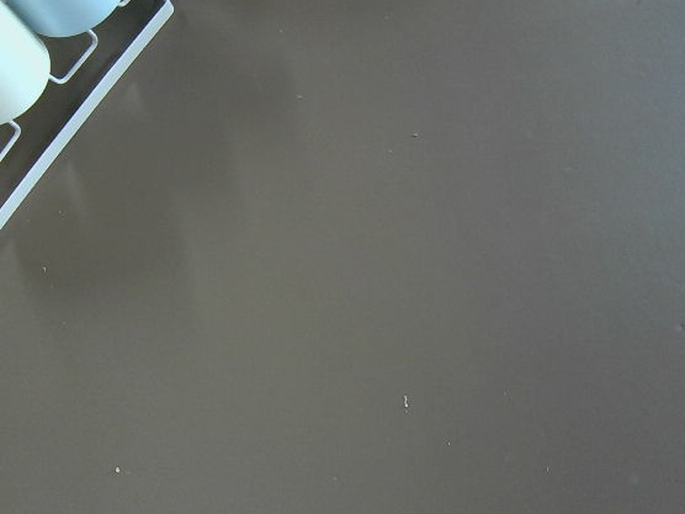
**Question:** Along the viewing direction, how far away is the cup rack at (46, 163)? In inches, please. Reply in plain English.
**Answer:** Along the camera's viewing axis, the cup rack at (46, 163) is 16.5 inches out.

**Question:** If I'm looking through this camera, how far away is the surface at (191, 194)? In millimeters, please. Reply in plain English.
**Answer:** In this image, the depth of the surface at (191, 194) is roughly 421 millimeters.

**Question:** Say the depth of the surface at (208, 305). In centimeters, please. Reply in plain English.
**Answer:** From the viewpoint of this photo, the surface at (208, 305) is 41.2 centimeters away.

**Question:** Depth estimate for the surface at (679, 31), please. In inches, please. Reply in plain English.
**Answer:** The distance from the camera to the surface at (679, 31) is 17.1 inches.

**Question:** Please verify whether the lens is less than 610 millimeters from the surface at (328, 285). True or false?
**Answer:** true

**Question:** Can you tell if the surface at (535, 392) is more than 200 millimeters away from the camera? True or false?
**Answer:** true

